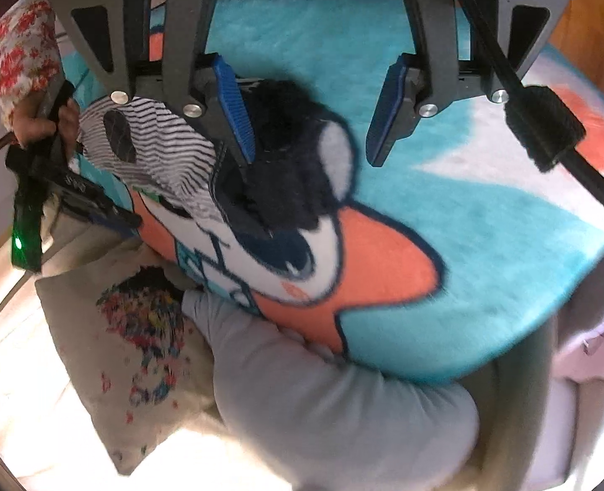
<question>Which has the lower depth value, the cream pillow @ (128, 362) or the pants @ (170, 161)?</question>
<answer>pants</answer>
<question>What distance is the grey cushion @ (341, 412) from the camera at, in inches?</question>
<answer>9.4</answer>
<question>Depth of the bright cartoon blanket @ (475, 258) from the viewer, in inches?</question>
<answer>5.8</answer>
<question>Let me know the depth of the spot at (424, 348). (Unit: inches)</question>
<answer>9.2</answer>
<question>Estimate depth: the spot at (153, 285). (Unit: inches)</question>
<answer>14.5</answer>
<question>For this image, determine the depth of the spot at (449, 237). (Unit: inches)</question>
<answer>5.9</answer>
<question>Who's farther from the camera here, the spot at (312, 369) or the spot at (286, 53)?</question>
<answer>spot at (312, 369)</answer>
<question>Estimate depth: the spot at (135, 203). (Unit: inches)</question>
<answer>14.9</answer>
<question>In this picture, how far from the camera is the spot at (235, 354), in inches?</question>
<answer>12.0</answer>
